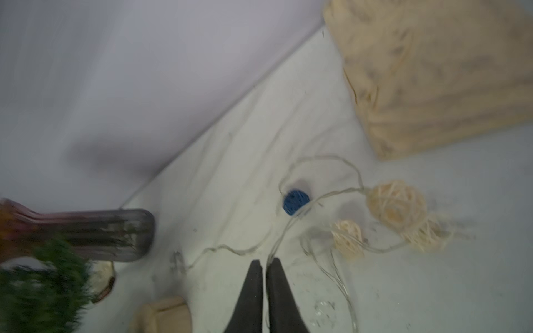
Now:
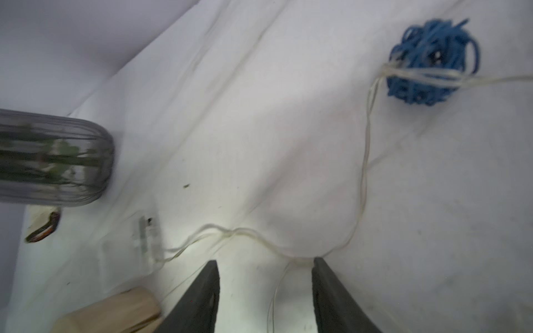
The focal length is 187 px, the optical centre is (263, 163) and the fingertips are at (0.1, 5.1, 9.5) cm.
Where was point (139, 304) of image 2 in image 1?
[174, 298]
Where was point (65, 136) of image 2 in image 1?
[129, 219]
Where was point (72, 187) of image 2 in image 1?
[132, 248]
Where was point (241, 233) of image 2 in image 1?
[221, 247]
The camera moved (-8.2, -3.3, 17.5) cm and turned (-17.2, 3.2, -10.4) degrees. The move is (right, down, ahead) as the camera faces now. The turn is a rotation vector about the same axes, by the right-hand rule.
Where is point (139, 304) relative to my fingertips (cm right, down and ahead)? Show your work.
In image 1: (174, 298)
Lens distortion: small
Without the rotation = (174, 298) rotated by (17.2, -3.2, 10.4) degrees = (158, 213)
Disparity in y = 213 - 304 = -91 px
Pixels from centre = 213 - 163 = 50 px
Depth = (focal length * move down - pixels from centre * move ahead) / disparity = (187 * (-3.3) - 50 * 17.5) / (-91) = (-617.1 - 875) / (-91) = -1492.1 / (-91) = 16.4 cm
Right of the camera ~ -10.9 cm
Down from the camera ~ 11.6 cm
Offset = (right, down, depth) - fingertips = (-10.9, 11.6, 16.4) - (0.1, 5.1, 9.5) = (-11.0, 6.5, 6.9) cm
Between the fingers? no
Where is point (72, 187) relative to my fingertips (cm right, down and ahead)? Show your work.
In image 1: (132, 248)
Lens distortion: small
Without the rotation = (132, 248) rotated by (17.2, -3.2, 10.4) degrees = (117, 165)
Disparity in x = 117 - 72 = 45 px
Pixels from centre = 117 - 263 = -146 px
Depth = (focal length * move right - pixels from centre * move ahead) / disparity = (187 * (-8.2) - (-146) * 17.5) / 45 = (-1533.4 - (-2555)) / 45 = 1021.6 / 45 = 22.7 cm
Right of the camera ~ -23.3 cm
Down from the camera ~ 2.8 cm
Offset = (right, down, depth) - fingertips = (-23.3, 2.8, 22.7) - (0.1, 5.1, 9.5) = (-23.4, -2.3, 13.2) cm
Between the fingers? no
